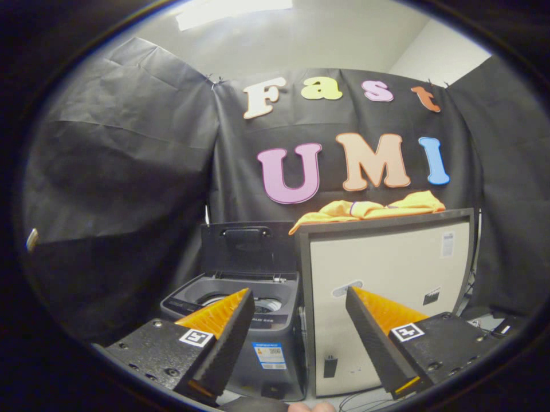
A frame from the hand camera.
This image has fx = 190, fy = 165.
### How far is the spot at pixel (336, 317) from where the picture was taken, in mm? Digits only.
276

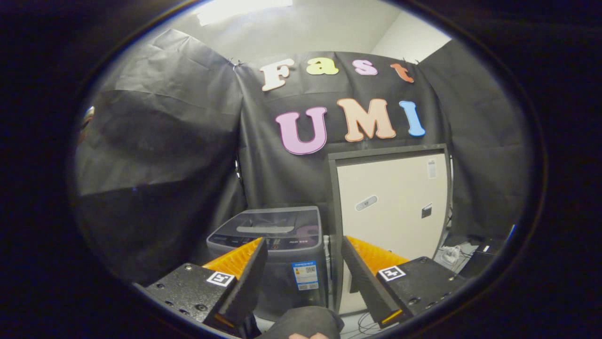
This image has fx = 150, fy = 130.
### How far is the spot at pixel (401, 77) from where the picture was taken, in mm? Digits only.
327

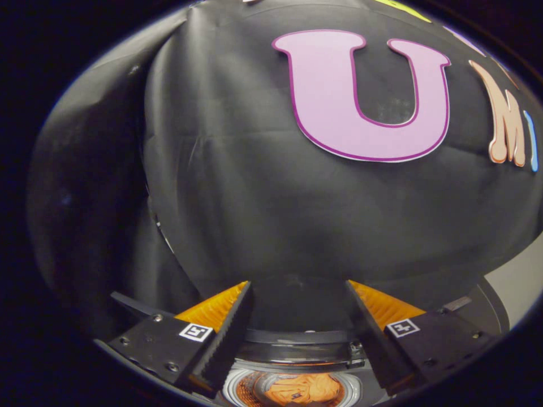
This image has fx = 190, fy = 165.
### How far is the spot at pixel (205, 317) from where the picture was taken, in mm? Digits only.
86

